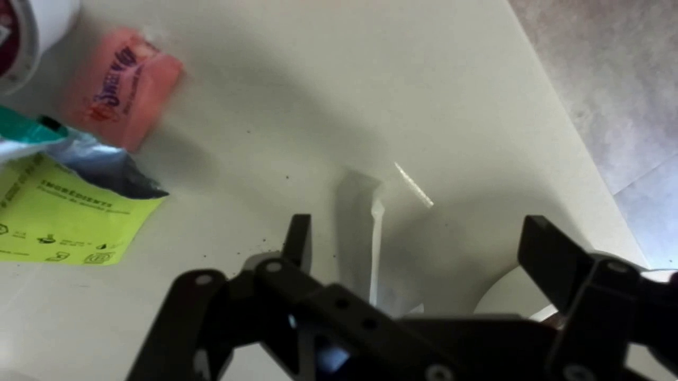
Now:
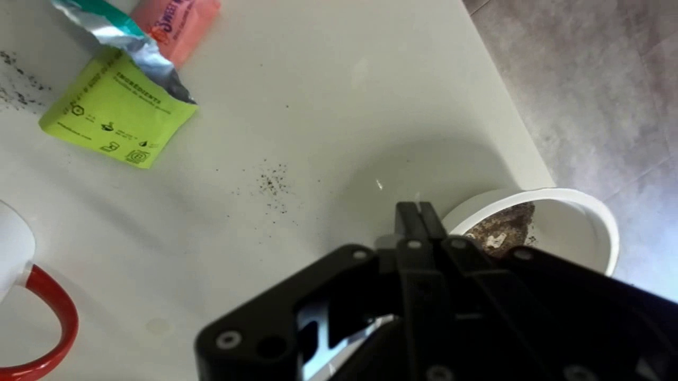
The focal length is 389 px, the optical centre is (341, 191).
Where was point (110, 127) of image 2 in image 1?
[50, 239]
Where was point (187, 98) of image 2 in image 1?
[151, 189]
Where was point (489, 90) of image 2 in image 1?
[555, 134]
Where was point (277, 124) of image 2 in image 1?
[277, 199]
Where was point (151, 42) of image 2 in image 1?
[83, 137]
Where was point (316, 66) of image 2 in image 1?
[323, 125]
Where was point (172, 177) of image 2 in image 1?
[150, 269]
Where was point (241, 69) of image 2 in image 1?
[222, 138]
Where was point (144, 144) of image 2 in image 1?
[103, 246]
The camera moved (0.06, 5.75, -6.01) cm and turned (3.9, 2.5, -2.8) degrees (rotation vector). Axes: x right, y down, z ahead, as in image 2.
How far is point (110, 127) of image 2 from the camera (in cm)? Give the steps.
In image 1: (50, 239)
Lens distortion: small
With the camera's turn undone = (50, 239) rotated by (-3.9, -2.5, 2.8) degrees = (17, 253)
Parallax in y = 253 - 127 = 126 px
Pixels from centre = 253 - 191 = 62 px
Depth = (focal length × move down - pixels from centre × move ahead) / parallax = (389 × 5.75 - 62 × (-6.01)) / 126 = (2236.75 - (-372.62)) / 126 = 2609.37 / 126 = 20.7 cm
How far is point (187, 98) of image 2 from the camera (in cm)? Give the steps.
In image 1: (151, 189)
Lens distortion: small
With the camera's turn undone = (151, 189) rotated by (-3.9, -2.5, 2.8) degrees = (129, 206)
Parallax in y = 206 - 98 = 108 px
Pixels from centre = 206 - 191 = 15 px
Depth = (focal length × move down - pixels from centre × move ahead) / parallax = (389 × 5.75 - 15 × (-6.01)) / 108 = (2236.75 - (-90.15)) / 108 = 2326.9 / 108 = 21.5 cm
